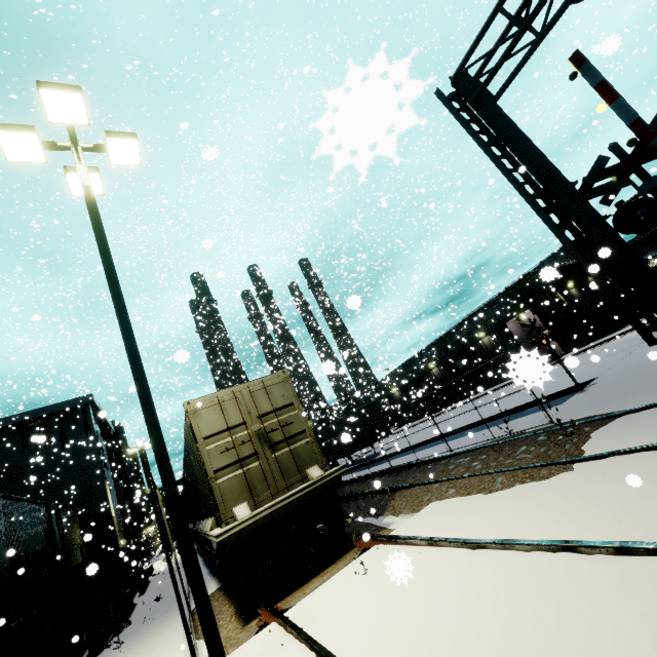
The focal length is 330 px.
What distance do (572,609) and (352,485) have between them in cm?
1393

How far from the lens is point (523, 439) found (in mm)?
7922

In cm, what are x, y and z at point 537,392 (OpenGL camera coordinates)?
(961, -295, -1512)

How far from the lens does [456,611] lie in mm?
3178

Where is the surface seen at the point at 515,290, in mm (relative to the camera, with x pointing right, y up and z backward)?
(18375, 3776, -32219)

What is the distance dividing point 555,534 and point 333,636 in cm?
278

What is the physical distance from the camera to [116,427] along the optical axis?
4003 centimetres

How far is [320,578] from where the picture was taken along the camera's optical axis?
6.15 metres

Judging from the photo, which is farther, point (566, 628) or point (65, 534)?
point (65, 534)

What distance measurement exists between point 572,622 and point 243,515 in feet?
17.6

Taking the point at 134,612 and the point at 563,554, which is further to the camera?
the point at 134,612

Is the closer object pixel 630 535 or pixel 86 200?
pixel 630 535

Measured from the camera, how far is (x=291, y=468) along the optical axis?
24.2ft

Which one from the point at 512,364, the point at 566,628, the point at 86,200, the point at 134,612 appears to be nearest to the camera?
the point at 512,364

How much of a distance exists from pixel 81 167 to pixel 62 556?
79.1 ft

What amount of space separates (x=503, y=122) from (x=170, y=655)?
535 inches

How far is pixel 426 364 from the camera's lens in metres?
44.5

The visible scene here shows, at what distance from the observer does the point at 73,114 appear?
6504 mm

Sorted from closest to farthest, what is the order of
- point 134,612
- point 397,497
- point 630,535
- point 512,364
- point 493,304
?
point 512,364 → point 630,535 → point 397,497 → point 134,612 → point 493,304

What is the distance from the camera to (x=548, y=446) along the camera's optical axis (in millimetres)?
6613

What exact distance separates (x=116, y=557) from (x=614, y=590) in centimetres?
2694

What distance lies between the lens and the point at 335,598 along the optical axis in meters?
4.73

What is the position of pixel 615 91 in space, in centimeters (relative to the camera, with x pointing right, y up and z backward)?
(660, 544, -755)
